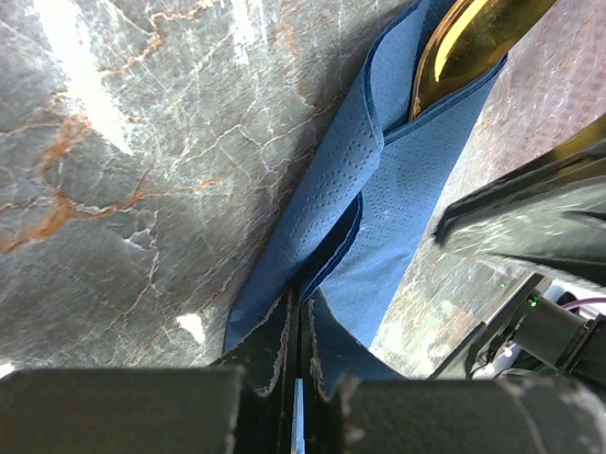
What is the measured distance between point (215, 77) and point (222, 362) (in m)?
0.061

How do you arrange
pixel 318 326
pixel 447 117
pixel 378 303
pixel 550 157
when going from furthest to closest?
pixel 378 303
pixel 447 117
pixel 550 157
pixel 318 326

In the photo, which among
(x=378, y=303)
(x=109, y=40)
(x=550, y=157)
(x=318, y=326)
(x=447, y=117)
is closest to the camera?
(x=109, y=40)

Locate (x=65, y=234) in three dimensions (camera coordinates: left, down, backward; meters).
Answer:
(0.048, 0.001, -0.087)

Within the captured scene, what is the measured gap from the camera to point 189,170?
101mm

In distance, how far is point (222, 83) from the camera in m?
0.097

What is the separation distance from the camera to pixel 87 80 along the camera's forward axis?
7.7 cm

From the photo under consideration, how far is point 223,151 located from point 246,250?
0.034 m

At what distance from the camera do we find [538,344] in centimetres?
45.5

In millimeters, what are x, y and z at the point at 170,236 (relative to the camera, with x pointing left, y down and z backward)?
(33, 2, -106)

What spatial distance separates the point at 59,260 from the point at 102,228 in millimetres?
11

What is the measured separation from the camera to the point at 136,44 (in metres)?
0.080

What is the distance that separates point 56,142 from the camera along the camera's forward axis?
7.8 centimetres

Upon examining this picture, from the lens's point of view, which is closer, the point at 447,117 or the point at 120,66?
the point at 120,66

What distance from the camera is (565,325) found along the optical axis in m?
0.445

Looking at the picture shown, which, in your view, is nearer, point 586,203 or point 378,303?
point 586,203

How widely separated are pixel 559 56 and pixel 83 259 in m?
0.248

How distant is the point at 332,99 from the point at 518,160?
0.609 ft

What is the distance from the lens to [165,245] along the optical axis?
10.6cm

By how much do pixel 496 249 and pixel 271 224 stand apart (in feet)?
0.237

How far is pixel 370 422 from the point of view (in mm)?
32

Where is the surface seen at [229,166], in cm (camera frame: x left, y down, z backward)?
(1.8, -1.5, -10.9)

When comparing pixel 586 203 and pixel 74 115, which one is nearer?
pixel 74 115
